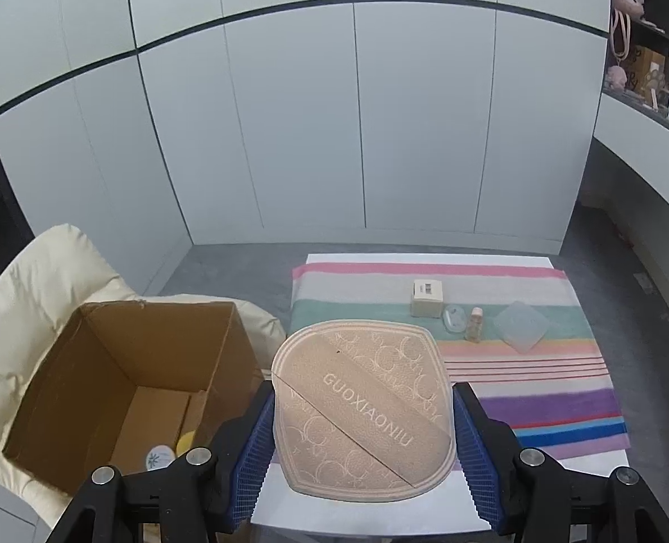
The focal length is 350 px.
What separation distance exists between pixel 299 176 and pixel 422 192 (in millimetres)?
504

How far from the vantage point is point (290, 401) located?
0.343ft

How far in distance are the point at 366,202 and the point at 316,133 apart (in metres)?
0.36

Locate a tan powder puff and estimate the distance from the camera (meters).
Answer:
(360, 409), 0.102 meters

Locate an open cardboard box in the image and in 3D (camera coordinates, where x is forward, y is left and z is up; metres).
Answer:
(141,372), at (0.534, 0.352, -0.172)

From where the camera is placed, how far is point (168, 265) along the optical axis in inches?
60.18

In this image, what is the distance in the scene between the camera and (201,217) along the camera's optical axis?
1.60 meters

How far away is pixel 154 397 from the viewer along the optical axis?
547 mm

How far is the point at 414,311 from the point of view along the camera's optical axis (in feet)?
1.92

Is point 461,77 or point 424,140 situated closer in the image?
point 461,77

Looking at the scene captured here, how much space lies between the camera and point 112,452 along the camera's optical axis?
457mm

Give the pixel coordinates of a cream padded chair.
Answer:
[28,305]

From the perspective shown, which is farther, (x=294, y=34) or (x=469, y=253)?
(x=469, y=253)

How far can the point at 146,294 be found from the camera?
1.37 m

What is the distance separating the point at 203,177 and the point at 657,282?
7.343 ft

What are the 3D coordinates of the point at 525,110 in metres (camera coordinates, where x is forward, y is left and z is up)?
(1.022, -0.674, 0.608)

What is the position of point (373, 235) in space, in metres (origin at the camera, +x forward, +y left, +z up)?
(1.517, -0.168, 0.160)

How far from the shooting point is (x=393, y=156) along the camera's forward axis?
1.26 meters

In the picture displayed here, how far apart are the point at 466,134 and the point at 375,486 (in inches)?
50.84

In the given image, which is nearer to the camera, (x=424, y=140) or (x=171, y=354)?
(x=171, y=354)
